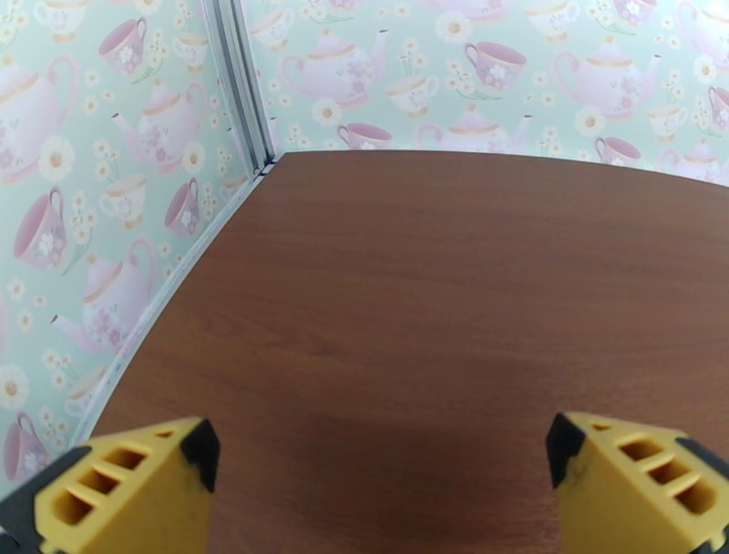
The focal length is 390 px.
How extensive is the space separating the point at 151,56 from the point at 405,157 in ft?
1.016

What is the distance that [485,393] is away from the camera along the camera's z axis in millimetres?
200

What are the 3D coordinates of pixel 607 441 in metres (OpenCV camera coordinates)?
(0.051, 0.039, 0.064)

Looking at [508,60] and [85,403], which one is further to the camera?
[508,60]

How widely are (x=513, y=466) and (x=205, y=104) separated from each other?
46.6 cm

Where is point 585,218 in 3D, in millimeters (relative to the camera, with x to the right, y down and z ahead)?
(189, -38, 306)

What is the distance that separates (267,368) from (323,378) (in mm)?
39

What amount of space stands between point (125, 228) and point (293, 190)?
183 mm

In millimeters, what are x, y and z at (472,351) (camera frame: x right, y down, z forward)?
(59, 55, 223)

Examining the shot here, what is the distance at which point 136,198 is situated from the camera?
12.63 inches

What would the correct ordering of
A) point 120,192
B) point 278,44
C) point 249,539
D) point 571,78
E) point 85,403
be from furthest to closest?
1. point 278,44
2. point 571,78
3. point 120,192
4. point 85,403
5. point 249,539

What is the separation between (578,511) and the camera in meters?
0.065

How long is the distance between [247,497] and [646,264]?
32.5 cm

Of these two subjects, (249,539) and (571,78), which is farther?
(571,78)

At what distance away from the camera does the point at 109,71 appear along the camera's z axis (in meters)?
0.256

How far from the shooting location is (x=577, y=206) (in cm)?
32.1

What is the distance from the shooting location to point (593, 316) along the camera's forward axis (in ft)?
0.741

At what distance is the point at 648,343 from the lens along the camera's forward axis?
200mm

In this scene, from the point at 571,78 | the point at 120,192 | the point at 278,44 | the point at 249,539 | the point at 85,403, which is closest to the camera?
the point at 249,539

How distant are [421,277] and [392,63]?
10.45 inches

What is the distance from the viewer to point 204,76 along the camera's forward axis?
38.5 centimetres

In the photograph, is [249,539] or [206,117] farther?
[206,117]

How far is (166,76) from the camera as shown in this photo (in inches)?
12.99
